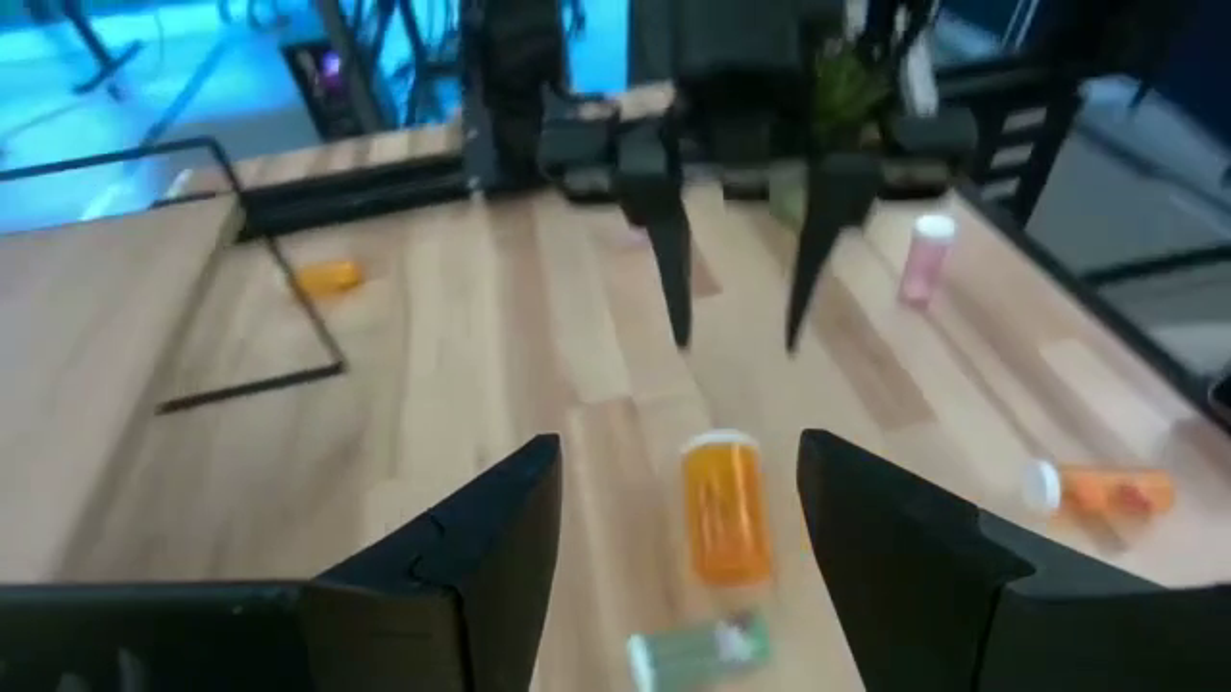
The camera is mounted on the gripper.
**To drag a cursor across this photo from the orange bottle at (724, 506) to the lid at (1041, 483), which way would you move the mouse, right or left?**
right

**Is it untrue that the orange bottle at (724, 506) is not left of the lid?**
yes

